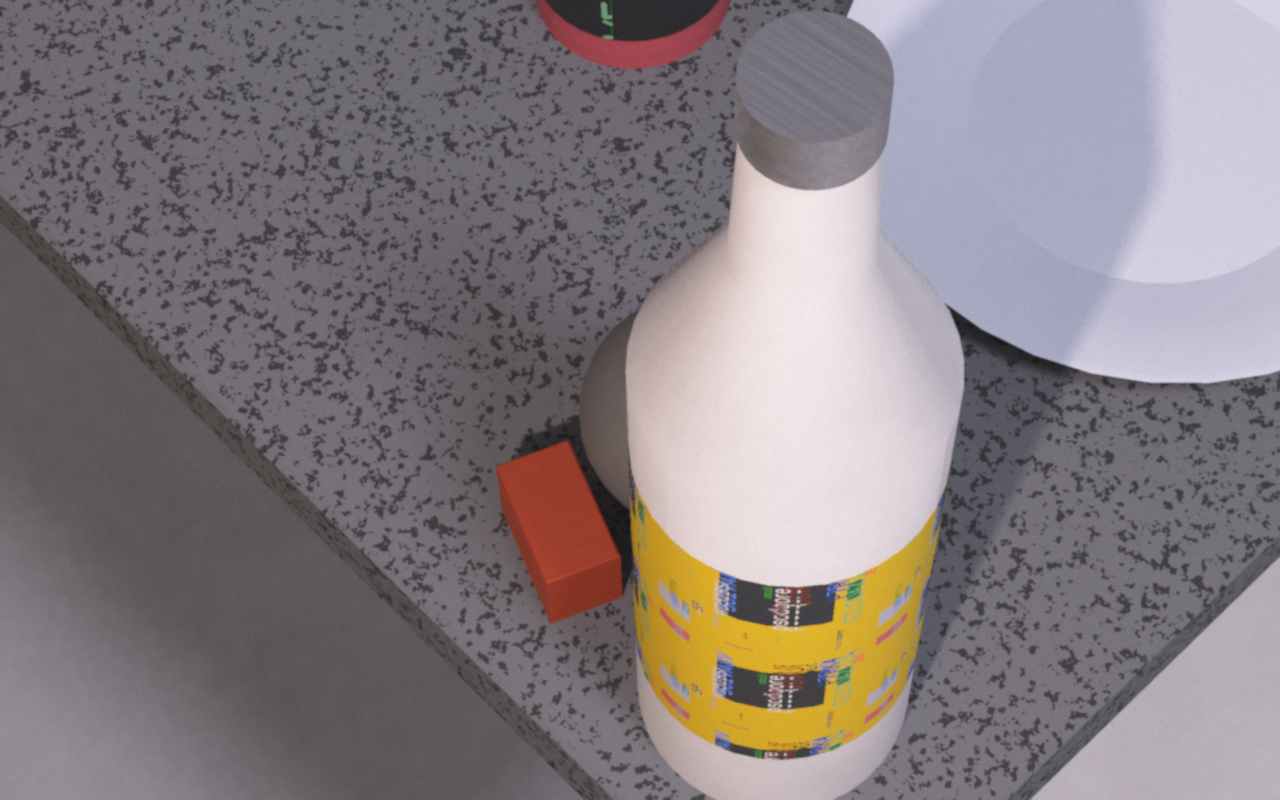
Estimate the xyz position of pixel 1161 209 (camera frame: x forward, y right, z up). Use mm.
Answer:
(886, 158, 58)

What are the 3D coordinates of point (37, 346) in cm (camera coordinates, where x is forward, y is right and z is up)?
(165.2, -34.1, 3.0)

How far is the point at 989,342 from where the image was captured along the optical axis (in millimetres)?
870

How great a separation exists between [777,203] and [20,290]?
1163mm

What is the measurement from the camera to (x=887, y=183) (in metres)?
0.878

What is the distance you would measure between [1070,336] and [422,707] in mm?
756

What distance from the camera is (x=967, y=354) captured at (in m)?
0.869

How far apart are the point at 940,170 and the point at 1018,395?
76mm

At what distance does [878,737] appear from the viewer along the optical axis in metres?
0.784

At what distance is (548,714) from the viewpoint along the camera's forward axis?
2.679 ft

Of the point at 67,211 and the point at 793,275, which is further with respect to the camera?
the point at 67,211

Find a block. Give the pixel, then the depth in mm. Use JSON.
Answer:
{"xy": [560, 531], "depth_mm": 812}

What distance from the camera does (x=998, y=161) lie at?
35.25 inches

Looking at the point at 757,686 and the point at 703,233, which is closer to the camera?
the point at 757,686

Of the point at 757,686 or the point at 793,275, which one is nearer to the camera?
the point at 793,275

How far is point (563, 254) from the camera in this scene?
2.909 ft

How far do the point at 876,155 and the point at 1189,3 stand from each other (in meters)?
0.389

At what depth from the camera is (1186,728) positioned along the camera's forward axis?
1534 mm
